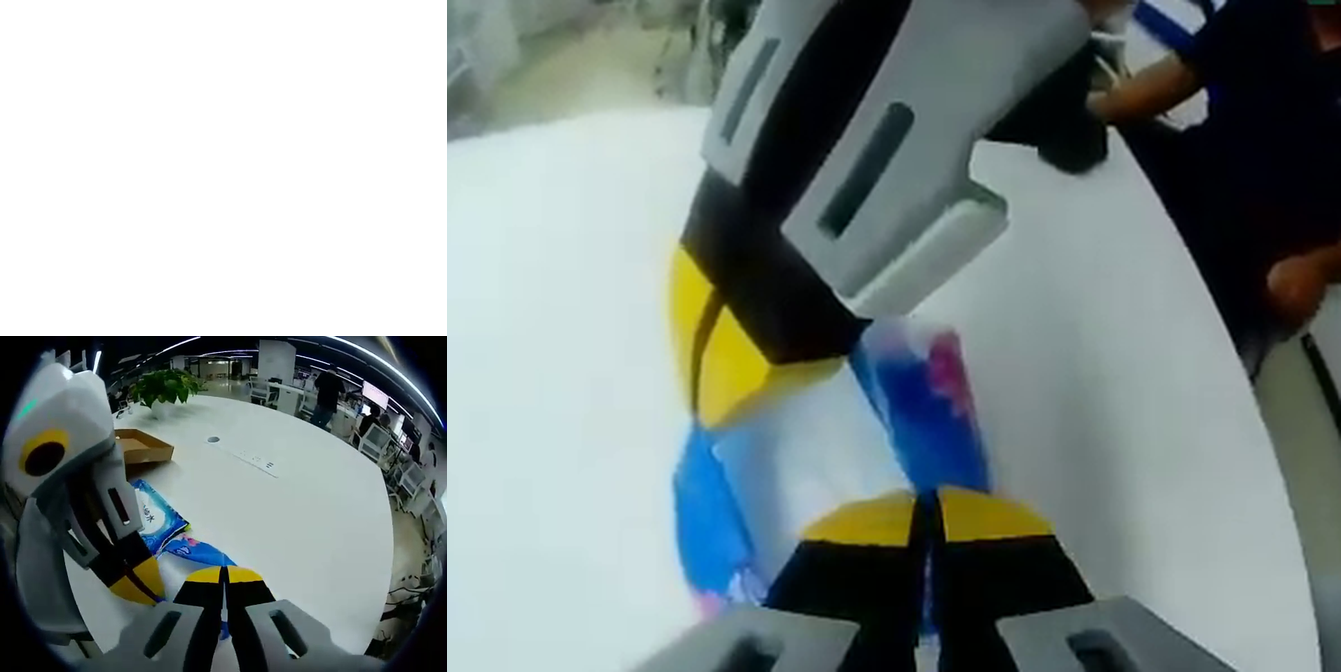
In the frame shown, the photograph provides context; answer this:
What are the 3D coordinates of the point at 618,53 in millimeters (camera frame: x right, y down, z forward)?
(-1820, -1724, 2266)

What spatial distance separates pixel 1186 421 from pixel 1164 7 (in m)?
2.61

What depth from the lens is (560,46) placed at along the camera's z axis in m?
2.50

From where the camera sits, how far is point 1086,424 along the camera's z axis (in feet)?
0.81

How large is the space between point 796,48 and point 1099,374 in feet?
0.81

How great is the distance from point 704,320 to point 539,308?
26.7cm

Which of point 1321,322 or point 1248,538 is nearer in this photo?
point 1248,538

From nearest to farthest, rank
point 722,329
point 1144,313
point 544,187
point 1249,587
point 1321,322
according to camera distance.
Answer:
point 722,329
point 1249,587
point 1144,313
point 544,187
point 1321,322

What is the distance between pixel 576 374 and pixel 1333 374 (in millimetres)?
1856

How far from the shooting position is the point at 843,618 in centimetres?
6.3

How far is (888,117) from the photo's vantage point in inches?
2.87

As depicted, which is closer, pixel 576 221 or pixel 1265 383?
pixel 576 221

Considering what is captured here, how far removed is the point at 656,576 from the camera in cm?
18.8

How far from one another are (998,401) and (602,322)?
0.25 metres

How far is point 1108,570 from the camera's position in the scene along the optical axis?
0.652ft

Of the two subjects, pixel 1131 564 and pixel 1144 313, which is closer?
pixel 1131 564

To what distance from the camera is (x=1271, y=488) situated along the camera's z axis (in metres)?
0.22

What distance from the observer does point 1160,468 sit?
230mm

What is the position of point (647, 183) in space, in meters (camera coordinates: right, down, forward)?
(-0.213, -0.123, 0.353)

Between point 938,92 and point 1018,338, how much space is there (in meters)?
0.23

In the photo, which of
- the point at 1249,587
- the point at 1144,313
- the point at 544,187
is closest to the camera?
the point at 1249,587

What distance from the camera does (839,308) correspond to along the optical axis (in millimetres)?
91

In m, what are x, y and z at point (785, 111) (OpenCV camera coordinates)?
(-0.023, -0.046, 0.089)
